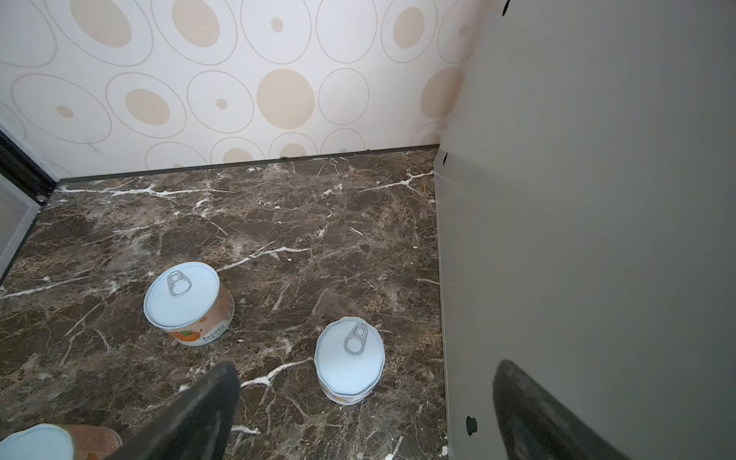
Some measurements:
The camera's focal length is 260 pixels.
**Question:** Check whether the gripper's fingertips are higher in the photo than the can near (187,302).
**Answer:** no

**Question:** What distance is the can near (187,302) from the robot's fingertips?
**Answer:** 10.9 inches

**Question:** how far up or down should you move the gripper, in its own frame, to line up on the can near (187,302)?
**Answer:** 4.3 inches down

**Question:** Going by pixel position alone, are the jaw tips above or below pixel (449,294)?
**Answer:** below

